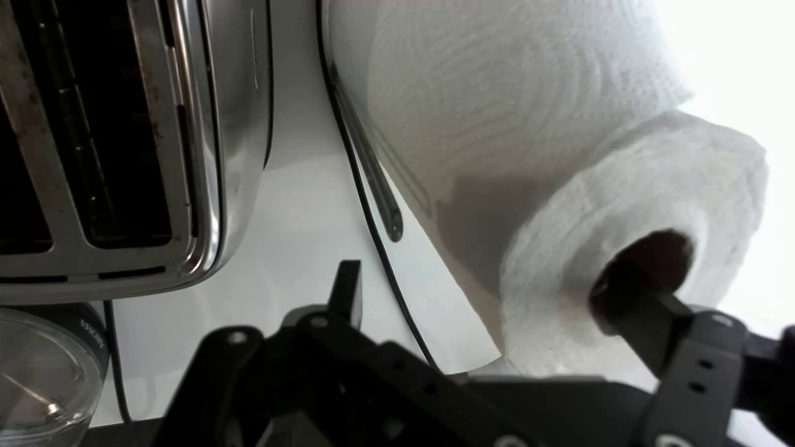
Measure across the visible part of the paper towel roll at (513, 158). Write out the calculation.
Actual span ≈ 11.2 cm
Opposite edges: (419, 220), (670, 57)
Apparent span = √((670 − 419)² + (220 − 57)²) = 299 px
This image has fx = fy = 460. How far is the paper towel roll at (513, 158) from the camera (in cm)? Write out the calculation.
Distance = focal length × actual span ÷ apparent span = 460 × 11.2 ÷ 299 = 17.2 cm
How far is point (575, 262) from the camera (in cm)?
14.9
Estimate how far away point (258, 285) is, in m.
0.47
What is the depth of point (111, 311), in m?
0.43
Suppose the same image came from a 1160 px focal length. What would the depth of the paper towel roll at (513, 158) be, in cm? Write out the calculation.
Distance = focal length × actual span ÷ apparent span = 1160 × 11.2 ÷ 299 = 43.5 cm
